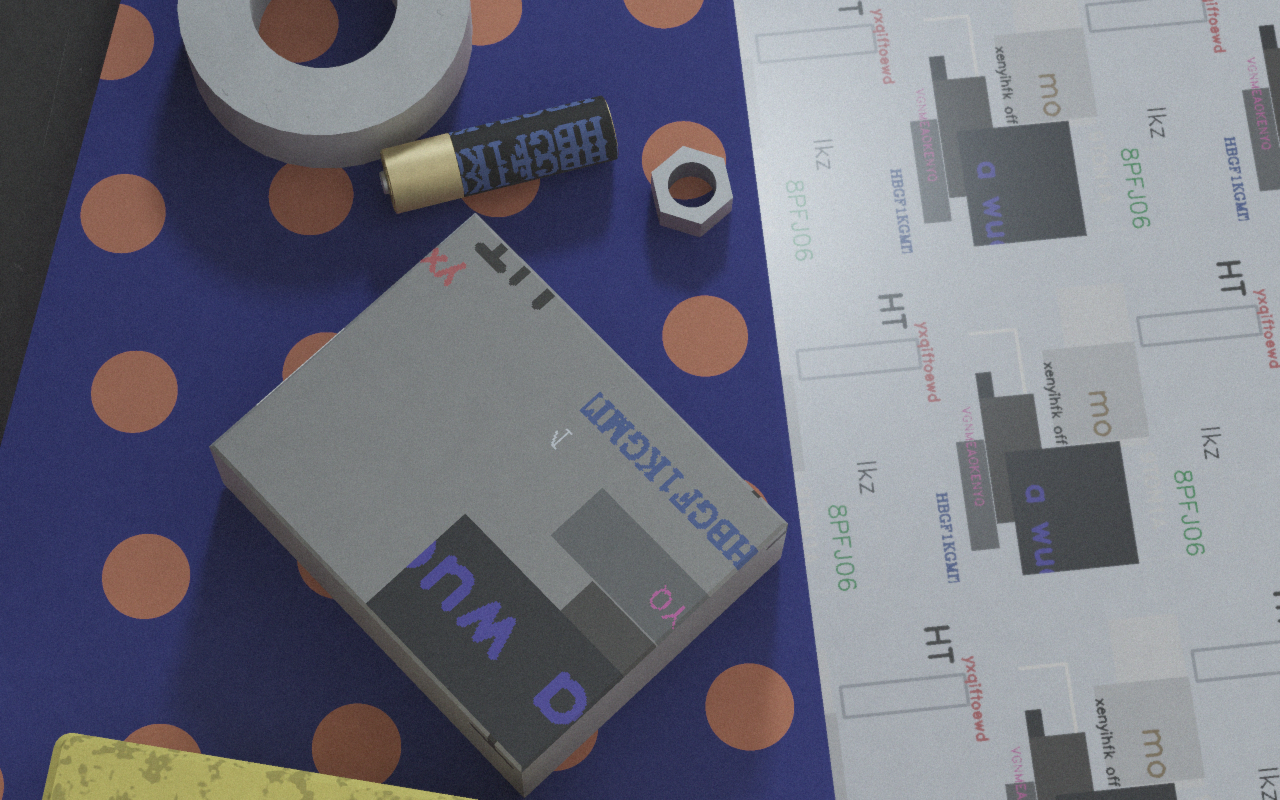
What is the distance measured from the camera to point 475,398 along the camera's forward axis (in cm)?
66.0

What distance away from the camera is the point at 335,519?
65.2 centimetres

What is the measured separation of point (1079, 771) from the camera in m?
1.430

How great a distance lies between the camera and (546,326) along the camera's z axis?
66.5 cm

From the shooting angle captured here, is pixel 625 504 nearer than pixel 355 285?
Yes

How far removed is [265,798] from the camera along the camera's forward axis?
63.7 centimetres

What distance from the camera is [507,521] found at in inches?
25.67

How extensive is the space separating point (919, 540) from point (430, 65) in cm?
79.9

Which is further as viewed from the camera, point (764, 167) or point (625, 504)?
point (764, 167)

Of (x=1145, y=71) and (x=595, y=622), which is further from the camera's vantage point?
(x=1145, y=71)

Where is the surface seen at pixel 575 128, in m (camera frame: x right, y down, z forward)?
(-0.014, -0.058, 0.694)

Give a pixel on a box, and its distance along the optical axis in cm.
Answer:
(500, 502), 65.3 cm

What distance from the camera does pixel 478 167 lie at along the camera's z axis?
69.2 centimetres

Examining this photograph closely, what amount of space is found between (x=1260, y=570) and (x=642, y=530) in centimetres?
85.6

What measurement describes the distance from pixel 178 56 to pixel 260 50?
0.094 ft

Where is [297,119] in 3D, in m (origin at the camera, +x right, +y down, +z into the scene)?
(-0.073, -0.060, 0.688)

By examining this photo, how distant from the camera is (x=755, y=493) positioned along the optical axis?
0.655 metres

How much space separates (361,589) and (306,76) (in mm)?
117
